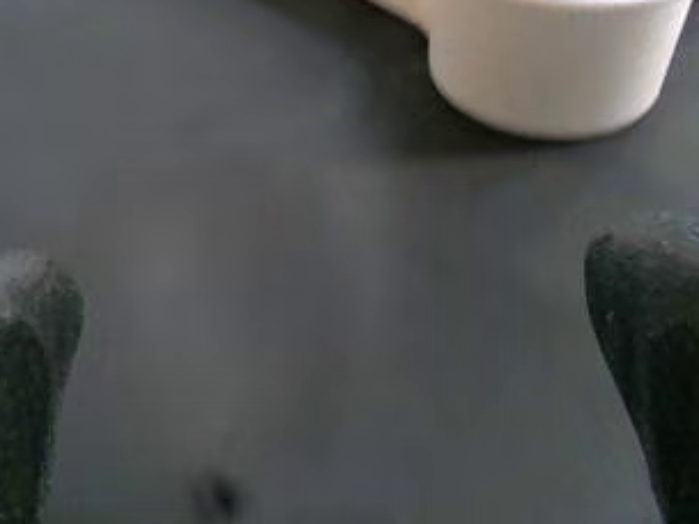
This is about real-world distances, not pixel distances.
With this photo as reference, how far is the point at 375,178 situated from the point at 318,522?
77 millimetres

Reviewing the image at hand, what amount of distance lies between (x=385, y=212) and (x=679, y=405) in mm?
100

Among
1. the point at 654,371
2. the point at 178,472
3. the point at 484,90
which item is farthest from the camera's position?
the point at 484,90

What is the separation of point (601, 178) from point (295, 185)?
2.38 inches

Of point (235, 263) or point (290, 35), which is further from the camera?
point (290, 35)

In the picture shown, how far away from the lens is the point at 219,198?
18.0cm

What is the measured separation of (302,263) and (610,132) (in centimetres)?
7.2

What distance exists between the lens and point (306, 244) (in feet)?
0.567

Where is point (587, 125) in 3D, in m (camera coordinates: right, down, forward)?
(0.047, -0.027, 0.187)

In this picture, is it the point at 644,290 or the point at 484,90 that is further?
the point at 484,90

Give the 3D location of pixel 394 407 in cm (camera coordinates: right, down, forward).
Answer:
(0.6, 2.2, 14.6)

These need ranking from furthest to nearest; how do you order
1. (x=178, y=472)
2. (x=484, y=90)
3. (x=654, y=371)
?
(x=484, y=90), (x=178, y=472), (x=654, y=371)

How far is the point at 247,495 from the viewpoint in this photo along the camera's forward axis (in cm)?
13.4

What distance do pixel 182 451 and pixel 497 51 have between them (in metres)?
0.094

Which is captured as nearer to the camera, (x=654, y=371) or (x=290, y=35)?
(x=654, y=371)

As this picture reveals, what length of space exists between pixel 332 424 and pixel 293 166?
0.209 ft

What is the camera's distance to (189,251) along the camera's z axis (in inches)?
6.71

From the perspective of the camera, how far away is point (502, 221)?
180 millimetres

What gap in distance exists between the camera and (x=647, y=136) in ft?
0.648

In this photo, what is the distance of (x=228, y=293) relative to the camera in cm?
16.3

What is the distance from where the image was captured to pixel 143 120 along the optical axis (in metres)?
0.197

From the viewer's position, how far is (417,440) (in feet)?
0.465

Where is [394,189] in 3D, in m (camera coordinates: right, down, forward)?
(0.009, -0.014, 0.185)
